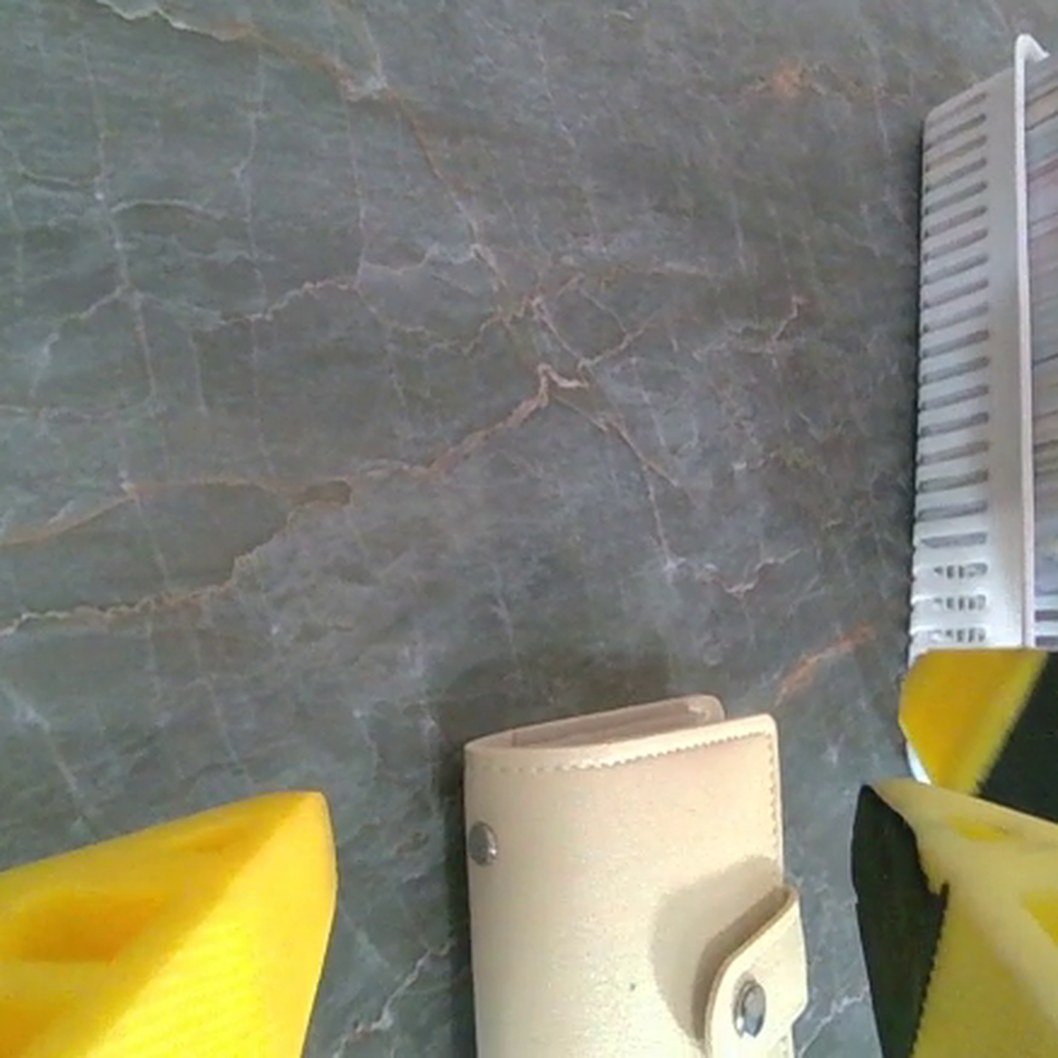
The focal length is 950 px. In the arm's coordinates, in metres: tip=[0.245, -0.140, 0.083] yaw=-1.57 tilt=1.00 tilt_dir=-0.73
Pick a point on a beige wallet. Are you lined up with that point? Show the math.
Beige wallet: pixel (634, 902)
Going straight down, the gripper lands at: (244, 788)
Gap right in the picture ≈ 0.059 m
Gap up in the picture ≈ -0.022 m
Picture right, in the arm's axes = (cos(yaw), sin(yaw)) = (cos(-1.57), sin(-1.57)) = (0.001, -1.000)
Picture up, in the arm's axes = (-sin(yaw), cos(yaw)) = (1.000, 0.001)
Move = gap right × picture right + gap up × picture up = 0.059 × (0.001, -1.000) + (-0.022) × (1.000, 0.001) = (-0.022, -0.059) m
Target = tip + move = (0.245, -0.140) + (-0.022, -0.059) = (0.223, -0.199) m
Distance to move = √((-0.022)² + (-0.059)²) = 0.063 m
Lined up (within 0.02 m)? 0.063 ≥ 0.02, so no
